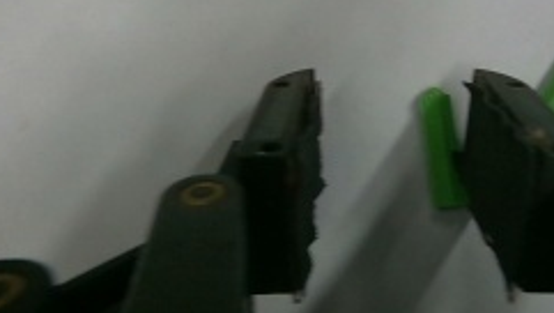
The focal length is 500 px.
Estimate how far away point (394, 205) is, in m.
0.109
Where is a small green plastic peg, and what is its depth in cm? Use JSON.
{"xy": [442, 146], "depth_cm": 10.9}
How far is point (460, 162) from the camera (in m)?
0.105
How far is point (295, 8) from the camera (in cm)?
11.9
